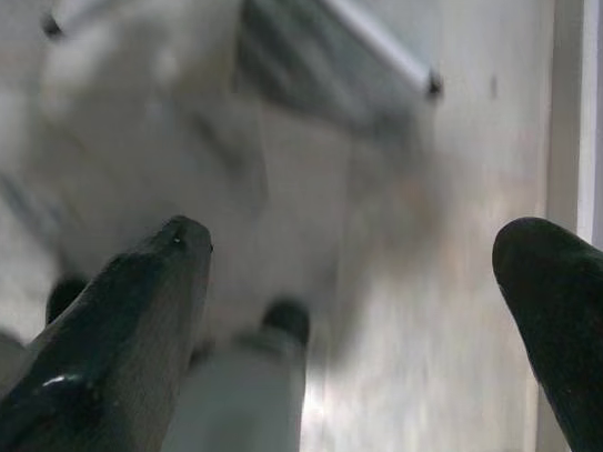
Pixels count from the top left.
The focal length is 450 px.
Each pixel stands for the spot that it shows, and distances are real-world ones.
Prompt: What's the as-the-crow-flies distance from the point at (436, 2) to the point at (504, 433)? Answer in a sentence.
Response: From the point at (436, 2) to the point at (504, 433) it is 63.1 centimeters.

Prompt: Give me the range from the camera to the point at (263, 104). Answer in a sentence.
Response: The camera sees the point at (263, 104) at a depth of 65.9 centimeters.

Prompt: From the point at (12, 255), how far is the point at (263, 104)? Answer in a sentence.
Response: The point at (263, 104) lies at a distance from the point at (12, 255) of about 41.0 centimeters.

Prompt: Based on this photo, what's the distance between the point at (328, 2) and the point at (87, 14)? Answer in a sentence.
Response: Measured in 3D, the distance from the point at (328, 2) to the point at (87, 14) is 37.2 centimeters.

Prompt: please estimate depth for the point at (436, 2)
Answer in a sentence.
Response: The photo places the point at (436, 2) at a depth of 67.1 centimeters.

